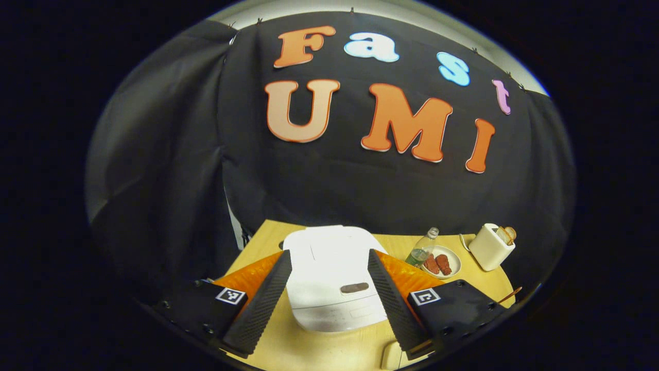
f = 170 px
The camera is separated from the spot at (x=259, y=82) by 57 cm.
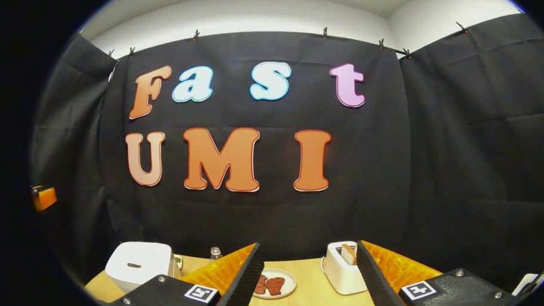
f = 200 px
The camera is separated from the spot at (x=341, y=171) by 85 cm.
